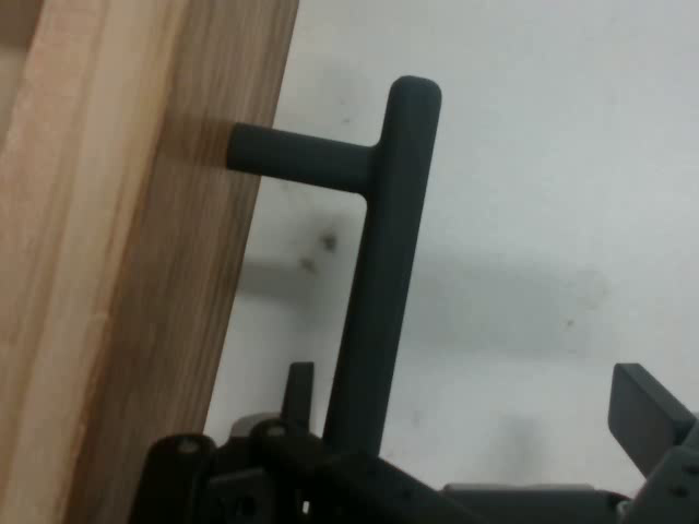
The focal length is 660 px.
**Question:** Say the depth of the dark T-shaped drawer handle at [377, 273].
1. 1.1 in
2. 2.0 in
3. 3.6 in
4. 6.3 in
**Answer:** 4

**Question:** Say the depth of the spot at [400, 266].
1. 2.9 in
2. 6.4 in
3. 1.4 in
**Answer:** 2

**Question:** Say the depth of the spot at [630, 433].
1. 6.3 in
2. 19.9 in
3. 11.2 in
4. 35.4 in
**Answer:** 1

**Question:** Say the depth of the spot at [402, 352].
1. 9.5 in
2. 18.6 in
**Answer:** 1

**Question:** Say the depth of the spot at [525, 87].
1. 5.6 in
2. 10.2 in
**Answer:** 2

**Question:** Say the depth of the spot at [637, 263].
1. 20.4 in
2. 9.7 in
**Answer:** 2

